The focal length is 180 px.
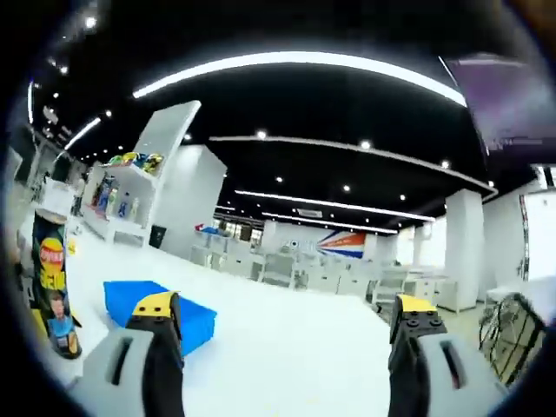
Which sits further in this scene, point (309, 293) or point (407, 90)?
point (407, 90)

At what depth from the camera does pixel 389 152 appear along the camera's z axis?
261.1 cm

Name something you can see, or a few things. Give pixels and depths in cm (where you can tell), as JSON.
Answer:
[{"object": "blue box", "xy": [198, 323], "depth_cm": 25.9}, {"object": "chip container", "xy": [54, 287]}, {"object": "table", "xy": [287, 364], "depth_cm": 26.9}]

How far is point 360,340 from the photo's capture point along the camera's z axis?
39.7 centimetres

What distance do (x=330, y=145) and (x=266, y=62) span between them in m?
1.826

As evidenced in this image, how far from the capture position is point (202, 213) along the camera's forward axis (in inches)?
134.26

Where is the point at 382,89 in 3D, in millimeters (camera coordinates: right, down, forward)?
(1173, -1483, 1675)

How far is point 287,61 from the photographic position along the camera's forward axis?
1292 mm

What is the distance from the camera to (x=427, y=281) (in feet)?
6.507

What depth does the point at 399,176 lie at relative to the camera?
334.0 centimetres

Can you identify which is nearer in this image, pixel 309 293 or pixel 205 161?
pixel 309 293

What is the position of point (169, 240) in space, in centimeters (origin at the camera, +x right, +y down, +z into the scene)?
(-193.6, 51.0, 254.2)

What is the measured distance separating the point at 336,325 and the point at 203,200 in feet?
11.312

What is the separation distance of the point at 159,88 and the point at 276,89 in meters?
1.650

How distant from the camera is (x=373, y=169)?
3407 mm

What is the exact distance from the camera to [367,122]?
228.7cm

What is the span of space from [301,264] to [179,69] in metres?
2.955

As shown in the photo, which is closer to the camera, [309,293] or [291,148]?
[309,293]
